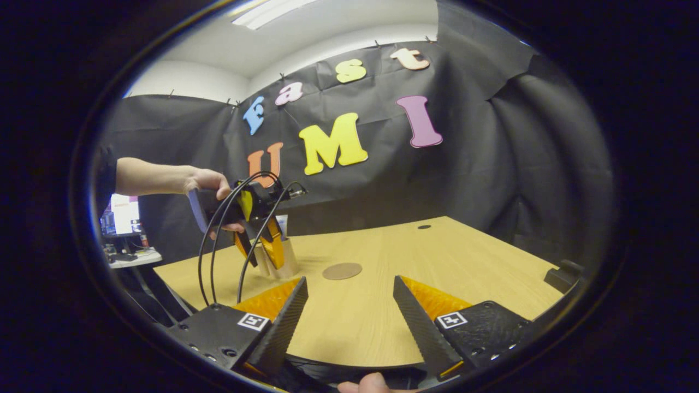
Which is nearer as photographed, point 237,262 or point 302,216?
point 237,262

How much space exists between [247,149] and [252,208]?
1.103 metres

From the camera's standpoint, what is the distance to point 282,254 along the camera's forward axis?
0.334m

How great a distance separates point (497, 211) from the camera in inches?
22.45

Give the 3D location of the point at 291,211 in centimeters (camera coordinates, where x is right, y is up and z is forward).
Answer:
(-32.4, -6.1, 91.9)

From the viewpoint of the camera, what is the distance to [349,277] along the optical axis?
320 mm

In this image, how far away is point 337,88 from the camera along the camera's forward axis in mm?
859

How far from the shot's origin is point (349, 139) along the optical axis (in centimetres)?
80.4

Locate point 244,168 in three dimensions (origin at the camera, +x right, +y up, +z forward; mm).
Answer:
(-778, 274, 1099)

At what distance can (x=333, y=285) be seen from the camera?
0.296 m

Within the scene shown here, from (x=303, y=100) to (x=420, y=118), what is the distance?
2.487 ft

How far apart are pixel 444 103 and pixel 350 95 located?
520 millimetres

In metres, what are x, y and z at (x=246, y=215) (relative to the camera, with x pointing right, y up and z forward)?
(-0.201, -0.030, 0.295)

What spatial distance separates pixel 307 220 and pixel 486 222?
2.892ft

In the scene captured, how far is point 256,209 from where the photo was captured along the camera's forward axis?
0.987 feet

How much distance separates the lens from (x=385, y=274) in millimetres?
308

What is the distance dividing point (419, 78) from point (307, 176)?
2.897 feet

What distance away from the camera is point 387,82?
73.7 centimetres

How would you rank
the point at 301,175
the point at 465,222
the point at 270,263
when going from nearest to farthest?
the point at 270,263, the point at 465,222, the point at 301,175

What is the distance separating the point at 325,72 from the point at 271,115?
0.521 metres

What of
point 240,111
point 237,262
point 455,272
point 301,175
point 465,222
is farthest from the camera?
point 240,111

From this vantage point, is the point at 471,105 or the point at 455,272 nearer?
the point at 455,272

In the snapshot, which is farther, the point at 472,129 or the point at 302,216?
the point at 302,216
